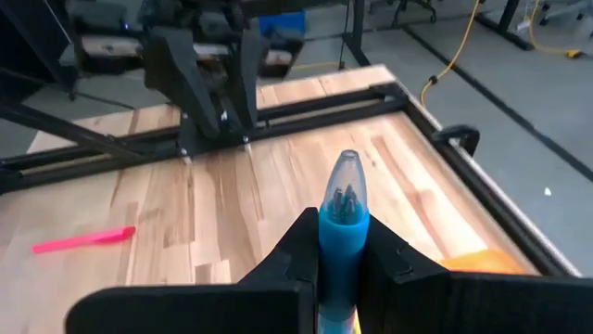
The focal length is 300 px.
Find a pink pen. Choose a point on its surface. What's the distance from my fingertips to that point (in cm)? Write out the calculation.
Where the fingertips would meet: at (331, 217), depth ≈ 10.9 cm
Pink pen: at (114, 236), depth ≈ 41.5 cm
Ahead = object depth − fingertip depth = 41.5 − 10.9 = 30.6 cm
Right of the fingertips ≈ -27.3 cm
Down from the fingertips ≈ 7.9 cm
Total distance = √(ahead² + right² + down²) = √(30.6² + (-27.3)² + 7.9²) = 41.8 cm
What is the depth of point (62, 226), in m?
0.439
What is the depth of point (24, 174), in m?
0.498
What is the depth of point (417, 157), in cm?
50.1
